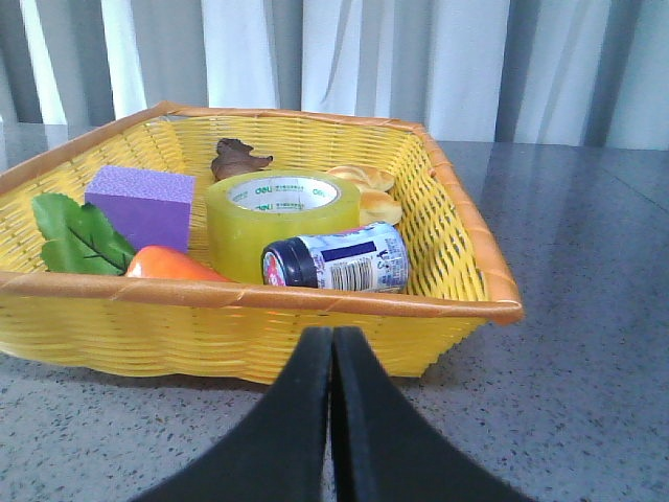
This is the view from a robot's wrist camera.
1. Sideways distance, fingertips to the yellow basket at pixel 460,252, in mm?
right: 70 millimetres
2. From the tips of the fingers, how far is it to the tape at pixel 283,222, in mm?
216 millimetres
3. What is the depth value of the yellow basket at pixel 460,252, in mm?
298 millimetres
